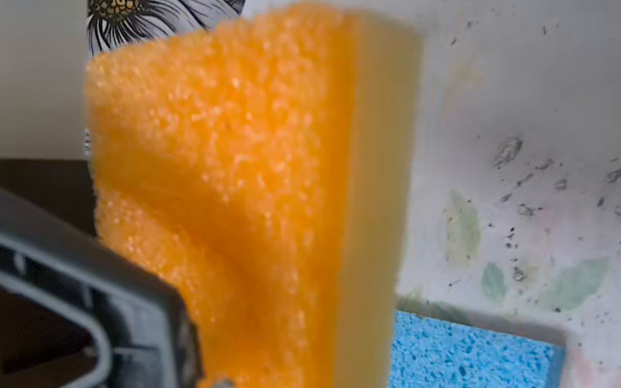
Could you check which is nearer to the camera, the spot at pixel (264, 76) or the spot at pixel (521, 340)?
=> The spot at pixel (264, 76).
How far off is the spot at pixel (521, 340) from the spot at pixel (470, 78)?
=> 0.154 metres.
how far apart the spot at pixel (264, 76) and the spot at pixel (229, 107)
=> 0.008 metres.
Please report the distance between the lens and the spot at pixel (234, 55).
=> 0.084 metres.
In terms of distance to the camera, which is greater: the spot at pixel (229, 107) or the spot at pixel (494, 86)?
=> The spot at pixel (494, 86).
